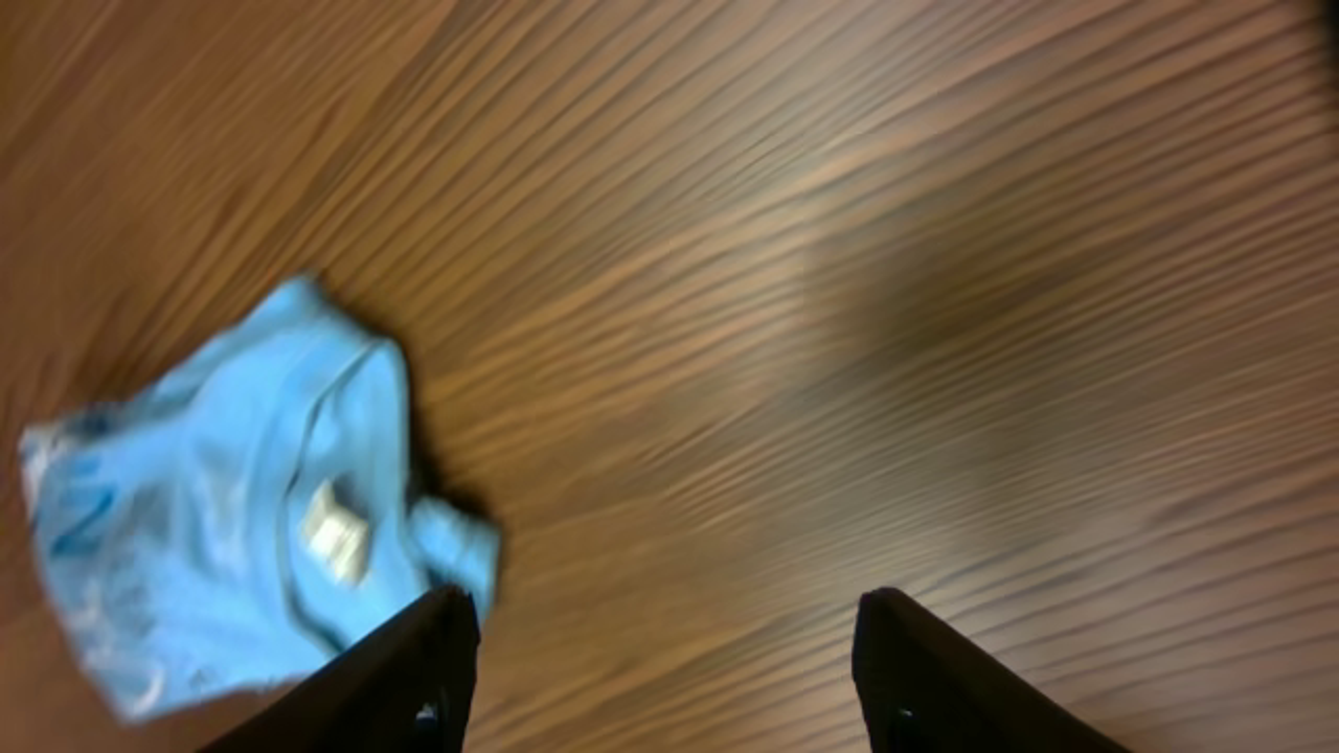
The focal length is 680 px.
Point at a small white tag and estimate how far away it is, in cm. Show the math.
Location: (331, 523)
Edges: (310, 506), (365, 567)
Size in the image = √((365 - 310)² + (567 - 506)²) = 82 px
Physical size ≈ 3.5 cm
Distance from the camera = focal length × physical size / size in the image = 680 × 3.5 / 82 = 29.0 cm
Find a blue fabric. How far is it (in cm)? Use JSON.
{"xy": [174, 477], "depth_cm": 31.0}
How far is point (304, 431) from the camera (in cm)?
30.0
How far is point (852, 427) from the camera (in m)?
0.260
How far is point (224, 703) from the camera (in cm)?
43.0
